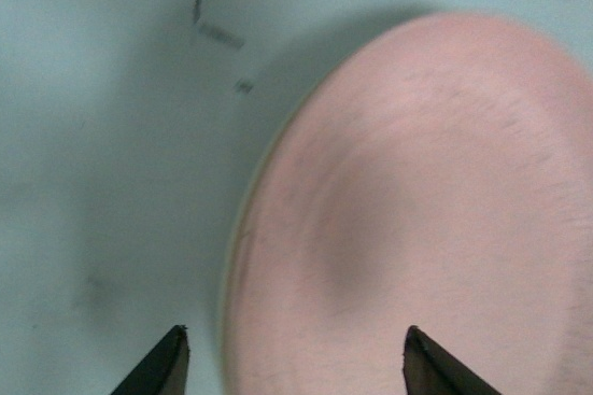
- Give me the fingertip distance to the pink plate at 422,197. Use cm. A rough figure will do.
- Looks like 11 cm.
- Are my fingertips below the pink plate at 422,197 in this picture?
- Yes.
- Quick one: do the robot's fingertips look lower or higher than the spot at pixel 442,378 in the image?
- The robot's fingertips are higher in the image.
